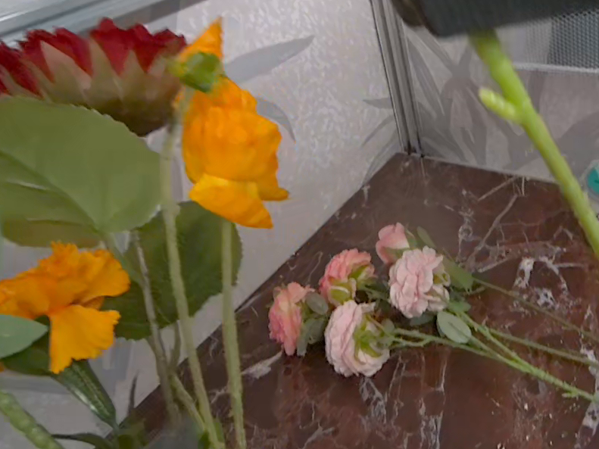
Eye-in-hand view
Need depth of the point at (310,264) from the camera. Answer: roughly 76.9 cm
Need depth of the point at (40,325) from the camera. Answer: roughly 24.7 cm
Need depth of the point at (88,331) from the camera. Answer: roughly 27.1 cm
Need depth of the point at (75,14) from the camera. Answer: roughly 53.1 cm
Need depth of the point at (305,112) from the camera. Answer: roughly 79.3 cm
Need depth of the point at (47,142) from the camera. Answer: roughly 24.4 cm
